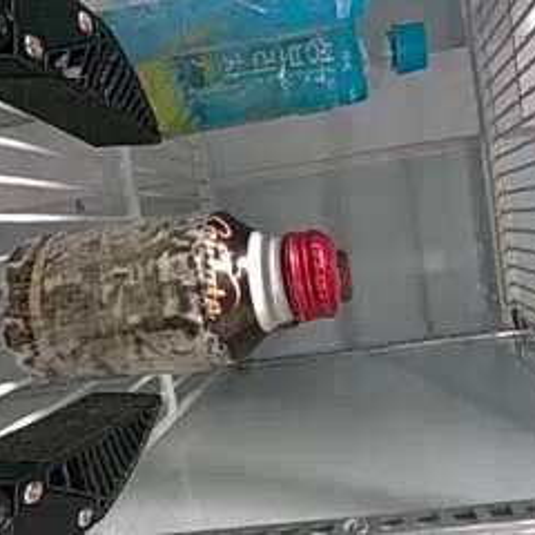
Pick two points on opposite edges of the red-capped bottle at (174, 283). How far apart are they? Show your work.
Actual size: about 6.3 cm
Edge pixels: (170, 217), (181, 373)
Size in the image = sqrt((181 - 170)^2 + (373 - 217)^2) = 156 px
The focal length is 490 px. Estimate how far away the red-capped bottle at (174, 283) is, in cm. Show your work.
Distance from the camera = focal length * actual size / size in the image = 490 * 6.3 / 156 = 19.8 cm
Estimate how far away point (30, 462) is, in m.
0.112
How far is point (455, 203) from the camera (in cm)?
48.4
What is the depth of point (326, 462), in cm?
25.7
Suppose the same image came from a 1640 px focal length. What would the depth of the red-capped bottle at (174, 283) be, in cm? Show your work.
Distance from the camera = focal length * actual size / size in the image = 1640 * 6.3 / 156 = 66.2 cm
